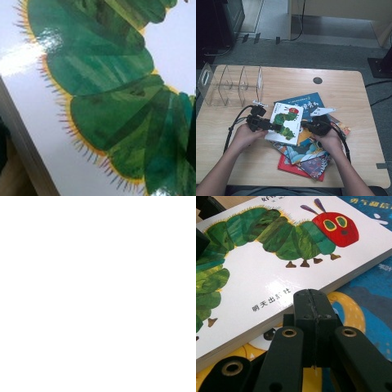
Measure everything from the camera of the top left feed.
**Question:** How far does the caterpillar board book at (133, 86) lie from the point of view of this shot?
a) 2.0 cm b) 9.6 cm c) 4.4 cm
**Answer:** b)

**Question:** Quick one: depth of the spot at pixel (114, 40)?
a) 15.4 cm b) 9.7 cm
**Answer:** b)

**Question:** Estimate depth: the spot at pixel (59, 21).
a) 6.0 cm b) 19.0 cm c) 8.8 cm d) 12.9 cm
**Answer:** c)

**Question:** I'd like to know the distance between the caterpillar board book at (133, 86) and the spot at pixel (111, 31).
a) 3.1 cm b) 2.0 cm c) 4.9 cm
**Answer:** b)

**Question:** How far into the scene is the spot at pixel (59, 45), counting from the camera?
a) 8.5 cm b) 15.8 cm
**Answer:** a)

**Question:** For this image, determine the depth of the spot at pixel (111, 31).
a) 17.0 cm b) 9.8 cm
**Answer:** b)

